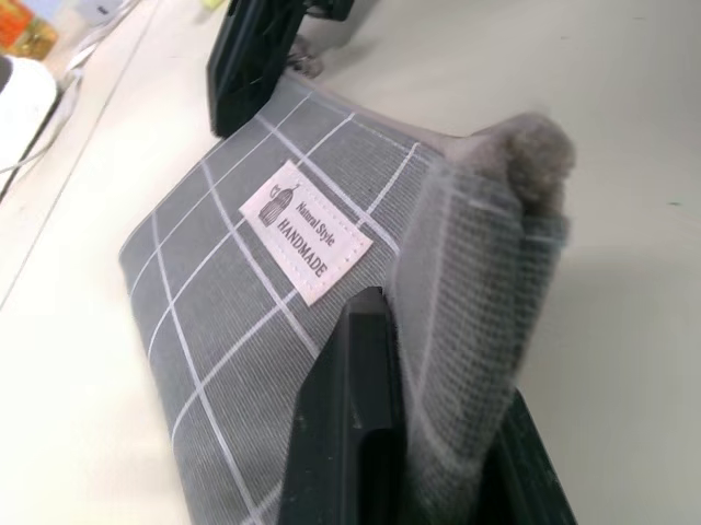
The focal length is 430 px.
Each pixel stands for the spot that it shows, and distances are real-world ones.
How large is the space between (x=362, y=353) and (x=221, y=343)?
0.069 metres

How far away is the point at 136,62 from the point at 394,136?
12.72 inches

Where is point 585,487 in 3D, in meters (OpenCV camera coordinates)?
(0.044, 0.041, 0.078)

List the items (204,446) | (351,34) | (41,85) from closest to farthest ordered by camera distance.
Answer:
(204,446), (351,34), (41,85)

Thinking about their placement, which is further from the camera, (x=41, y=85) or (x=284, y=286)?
(x=41, y=85)

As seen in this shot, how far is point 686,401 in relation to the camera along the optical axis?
0.076m

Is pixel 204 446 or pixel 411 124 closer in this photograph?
pixel 204 446

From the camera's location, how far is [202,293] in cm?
14.0

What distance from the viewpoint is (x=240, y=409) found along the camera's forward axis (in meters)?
0.109

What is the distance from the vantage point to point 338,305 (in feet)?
0.358

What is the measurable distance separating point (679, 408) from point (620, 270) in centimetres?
2.9

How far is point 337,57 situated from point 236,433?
15.8 centimetres

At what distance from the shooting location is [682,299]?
84 millimetres

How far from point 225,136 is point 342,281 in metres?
0.121

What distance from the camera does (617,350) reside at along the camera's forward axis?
0.086 metres

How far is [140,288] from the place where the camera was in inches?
6.63

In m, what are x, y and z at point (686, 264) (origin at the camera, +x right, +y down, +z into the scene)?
(0.068, 0.000, 0.086)

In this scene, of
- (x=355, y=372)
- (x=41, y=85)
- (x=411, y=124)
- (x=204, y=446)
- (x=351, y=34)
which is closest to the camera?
(x=355, y=372)

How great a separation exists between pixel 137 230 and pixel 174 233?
36 mm

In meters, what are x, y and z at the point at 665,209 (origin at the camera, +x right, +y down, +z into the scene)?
(0.069, -0.012, 0.093)

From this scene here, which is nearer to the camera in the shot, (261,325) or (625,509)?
(625,509)

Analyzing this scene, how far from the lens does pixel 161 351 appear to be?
0.142 meters

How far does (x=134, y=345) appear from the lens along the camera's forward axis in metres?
0.181
